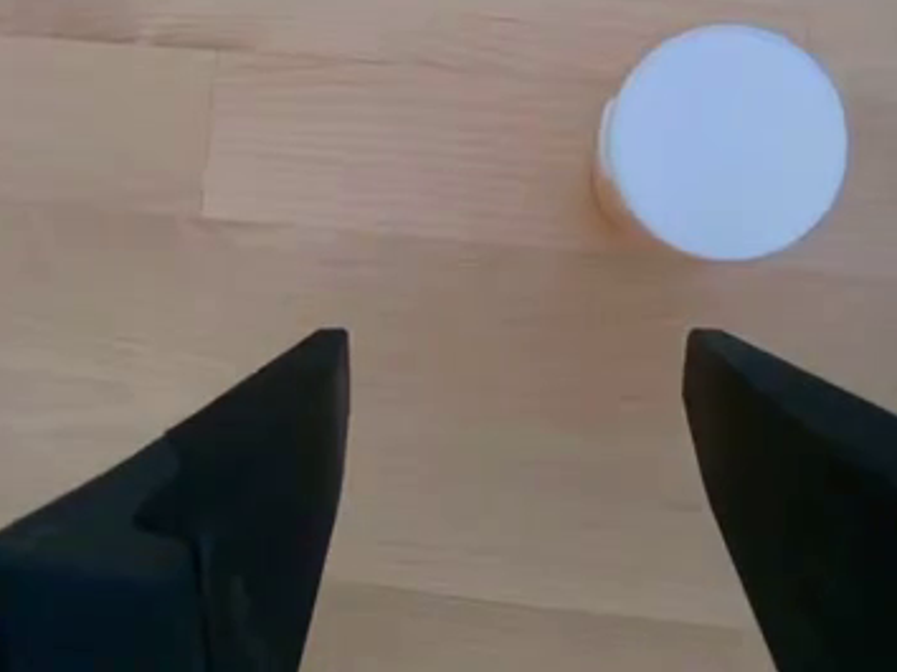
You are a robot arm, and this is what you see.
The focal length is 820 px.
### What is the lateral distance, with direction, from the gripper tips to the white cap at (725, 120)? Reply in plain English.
Seen from the wrist camera, the white cap at (725, 120) is offset from the fingertips by 4.0 cm right.

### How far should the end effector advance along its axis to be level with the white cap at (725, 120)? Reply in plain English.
The approach depth from the fingertips to the white cap at (725, 120) is about 5.4 cm.

